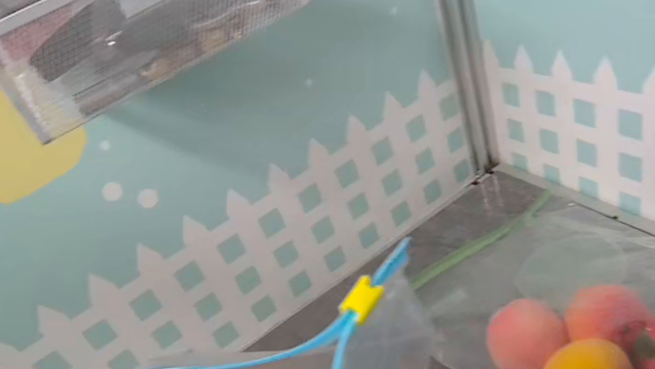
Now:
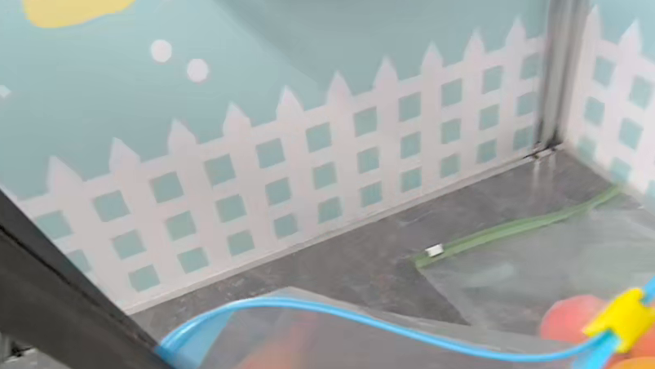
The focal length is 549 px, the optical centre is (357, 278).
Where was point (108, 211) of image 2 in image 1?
[98, 340]
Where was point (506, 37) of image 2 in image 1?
[417, 90]
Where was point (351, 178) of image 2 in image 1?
[311, 250]
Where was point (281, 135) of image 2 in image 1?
[237, 230]
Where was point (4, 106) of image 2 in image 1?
out of view
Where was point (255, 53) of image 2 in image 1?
[195, 169]
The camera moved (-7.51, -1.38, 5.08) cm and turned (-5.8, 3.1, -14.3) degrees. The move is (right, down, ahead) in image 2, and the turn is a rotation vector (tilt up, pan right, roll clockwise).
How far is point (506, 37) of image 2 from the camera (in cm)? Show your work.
Match in image 1: (417, 90)
Lens distortion: small, but non-square pixels can throw off triangulation
Depth by eye ≈ 67.0 cm
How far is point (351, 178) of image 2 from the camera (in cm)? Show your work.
Match in image 1: (311, 250)
Lens distortion: small, but non-square pixels can throw off triangulation
Depth by eye ≈ 69.6 cm
